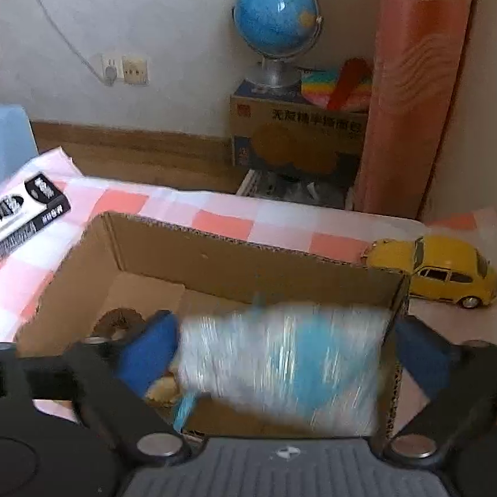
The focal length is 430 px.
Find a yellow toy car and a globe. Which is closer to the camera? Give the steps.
Yellow toy car: pixel (448, 269), depth ≈ 31.7 cm
Globe: pixel (275, 13), depth ≈ 86.0 cm
Comparison: 31.7 < 86.0
Answer: yellow toy car
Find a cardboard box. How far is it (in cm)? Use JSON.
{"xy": [281, 133], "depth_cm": 100.4}
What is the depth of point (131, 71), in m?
1.24
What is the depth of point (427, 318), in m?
0.33
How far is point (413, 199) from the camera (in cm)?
85.7
